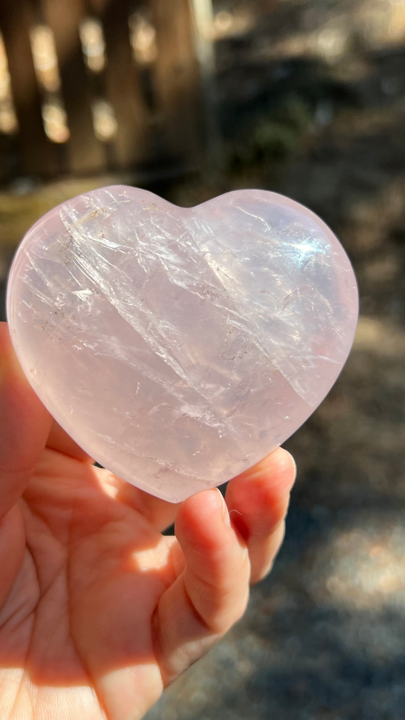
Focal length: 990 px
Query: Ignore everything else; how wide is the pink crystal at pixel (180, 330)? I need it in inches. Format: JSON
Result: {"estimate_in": 3.2}
